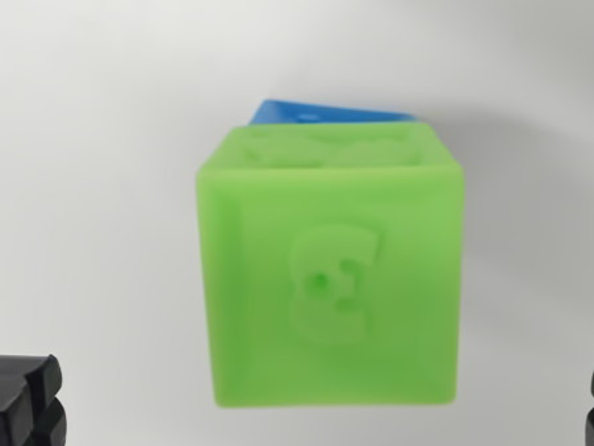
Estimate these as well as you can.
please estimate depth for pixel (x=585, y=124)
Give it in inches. 9.1 inches, roughly.
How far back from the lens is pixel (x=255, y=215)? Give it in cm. Roughly 13.8 centimetres from the viewpoint.
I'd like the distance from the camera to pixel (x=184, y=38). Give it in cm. Roughly 23.2 centimetres.
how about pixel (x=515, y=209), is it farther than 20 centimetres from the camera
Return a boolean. True
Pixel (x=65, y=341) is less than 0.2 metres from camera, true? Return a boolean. False
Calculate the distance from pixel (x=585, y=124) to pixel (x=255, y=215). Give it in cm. 14.8 centimetres
